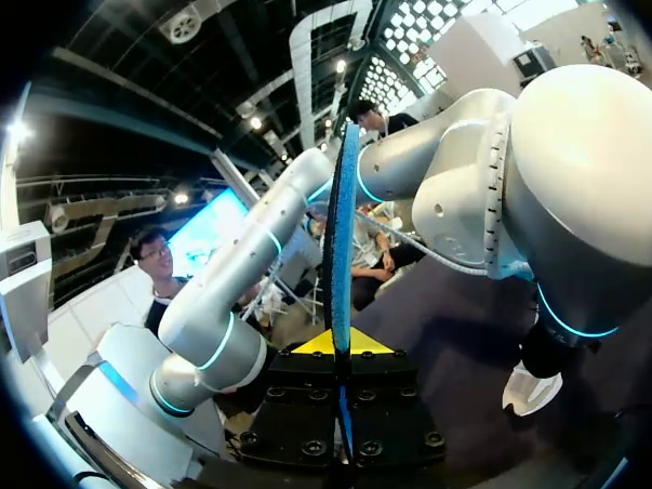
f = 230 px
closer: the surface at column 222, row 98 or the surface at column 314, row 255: the surface at column 314, row 255
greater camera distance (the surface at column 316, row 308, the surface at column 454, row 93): the surface at column 454, row 93
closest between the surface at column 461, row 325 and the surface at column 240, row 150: the surface at column 461, row 325
